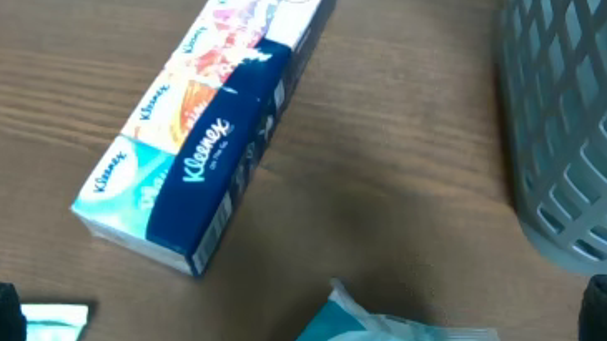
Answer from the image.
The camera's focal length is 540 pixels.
**Question:** In which lateral direction, left or right, does the pale green packet seen at (69, 321) sit relative to the gripper?
**Answer:** left

**Question:** is the tissue box seen at (158, 200) on the gripper's right side
(Y/N)
**Answer:** N

**Question:** In the robot's wrist image, does the tool tip move up or down to aim at the pale green packet seen at (69, 321)?
**Answer:** down

**Question:** how far in front of the tool tip is the pale green packet seen at (69, 321), along the approach
[millimetres] No need to be exact.
**Answer:** approx. 148 millimeters

**Question:** Would the gripper still be short of the tissue box seen at (158, 200) after advancing 100 millimeters in the direction it points? (Y/N)
**Answer:** Y

